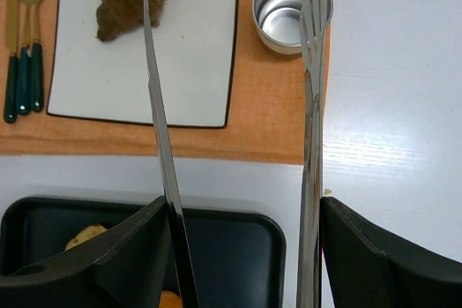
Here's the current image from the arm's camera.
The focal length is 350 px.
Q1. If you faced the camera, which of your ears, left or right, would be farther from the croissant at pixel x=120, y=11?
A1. left

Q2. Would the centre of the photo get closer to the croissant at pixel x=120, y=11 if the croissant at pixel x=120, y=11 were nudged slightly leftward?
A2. no

